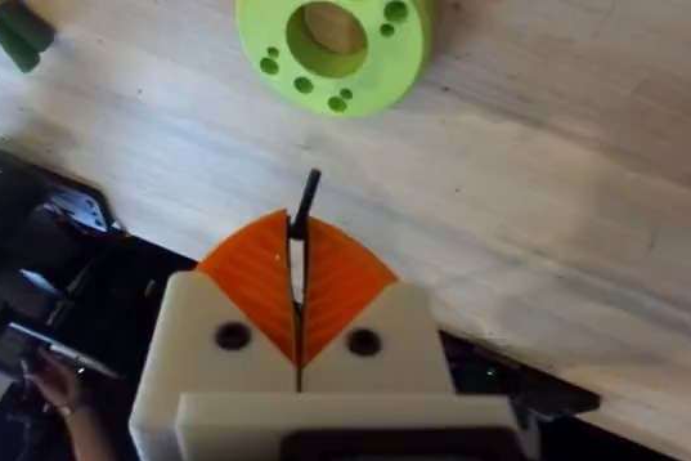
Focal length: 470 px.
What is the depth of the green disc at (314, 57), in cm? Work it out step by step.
Real size ≈ 8.5 cm
Opposite edges: (248, 57), (429, 57)
Apparent size = 429 - 248 = 181 px
Depth = focal length · real size / apparent size = 470 · 8.5 / 181 = 22.1 cm
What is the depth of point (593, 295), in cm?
31.1
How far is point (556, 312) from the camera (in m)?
0.341
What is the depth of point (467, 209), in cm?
28.8
